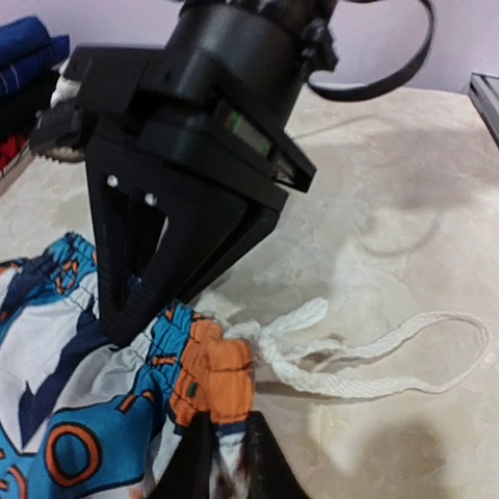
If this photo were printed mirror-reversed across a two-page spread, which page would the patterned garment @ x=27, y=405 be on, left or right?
Right
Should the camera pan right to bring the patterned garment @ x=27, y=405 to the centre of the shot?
No
